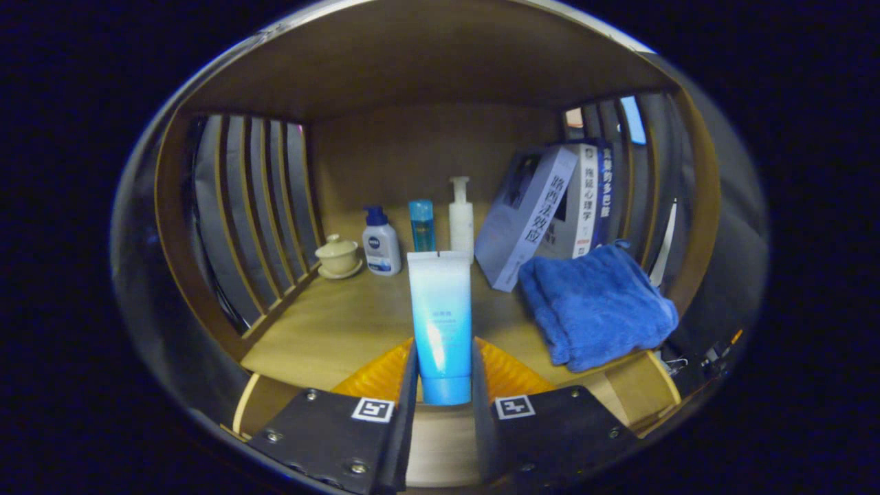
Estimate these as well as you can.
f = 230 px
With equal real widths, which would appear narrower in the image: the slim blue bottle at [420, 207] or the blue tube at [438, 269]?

the slim blue bottle

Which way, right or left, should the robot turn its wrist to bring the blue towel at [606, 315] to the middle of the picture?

right

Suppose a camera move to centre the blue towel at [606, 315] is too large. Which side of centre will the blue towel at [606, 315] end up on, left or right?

left

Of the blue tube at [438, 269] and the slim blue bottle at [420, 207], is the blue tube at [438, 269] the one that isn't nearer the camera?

no

